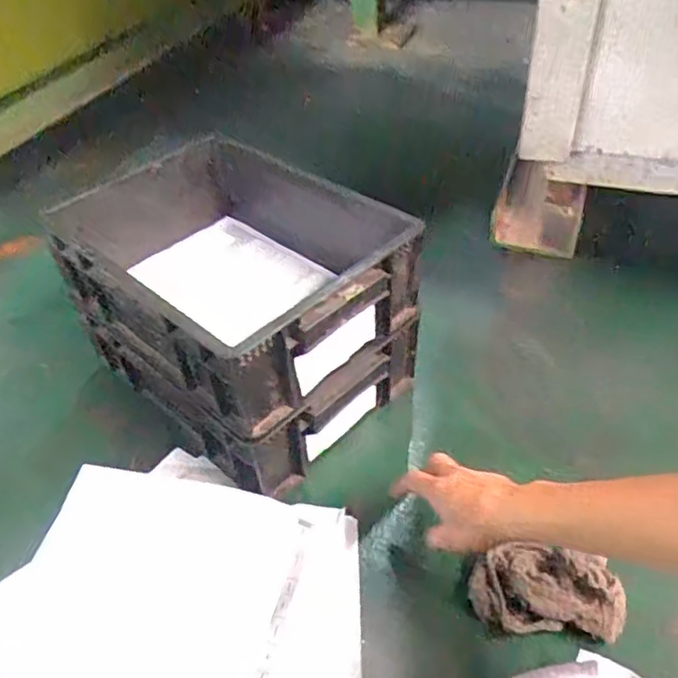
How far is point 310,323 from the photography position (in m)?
0.534

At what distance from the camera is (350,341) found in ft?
2.123

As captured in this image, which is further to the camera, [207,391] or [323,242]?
[323,242]

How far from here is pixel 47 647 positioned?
0.544 metres

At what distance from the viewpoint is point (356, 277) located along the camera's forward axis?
562 millimetres

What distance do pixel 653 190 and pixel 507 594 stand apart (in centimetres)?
49.3

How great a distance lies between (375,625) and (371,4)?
1450 mm

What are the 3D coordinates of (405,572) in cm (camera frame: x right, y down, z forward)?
(6.1, 21.3, 57.6)

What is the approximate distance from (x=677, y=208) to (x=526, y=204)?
0.175m

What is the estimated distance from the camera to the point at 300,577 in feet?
1.906

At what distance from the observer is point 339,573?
0.581 meters

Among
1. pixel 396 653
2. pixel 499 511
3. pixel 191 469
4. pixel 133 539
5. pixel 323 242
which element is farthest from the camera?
pixel 323 242

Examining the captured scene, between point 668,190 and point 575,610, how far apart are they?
0.487 meters

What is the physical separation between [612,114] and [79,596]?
69.2cm

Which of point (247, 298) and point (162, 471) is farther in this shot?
point (247, 298)

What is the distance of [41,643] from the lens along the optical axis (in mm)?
546

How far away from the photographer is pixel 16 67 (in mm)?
837

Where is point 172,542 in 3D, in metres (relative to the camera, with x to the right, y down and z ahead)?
(-0.161, 0.196, 0.611)

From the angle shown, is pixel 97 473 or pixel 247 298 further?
pixel 247 298

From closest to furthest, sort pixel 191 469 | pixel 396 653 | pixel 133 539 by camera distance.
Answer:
pixel 396 653
pixel 133 539
pixel 191 469

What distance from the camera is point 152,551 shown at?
608 millimetres

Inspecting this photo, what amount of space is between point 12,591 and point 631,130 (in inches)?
29.61

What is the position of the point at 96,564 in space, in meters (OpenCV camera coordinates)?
(-0.231, 0.214, 0.600)
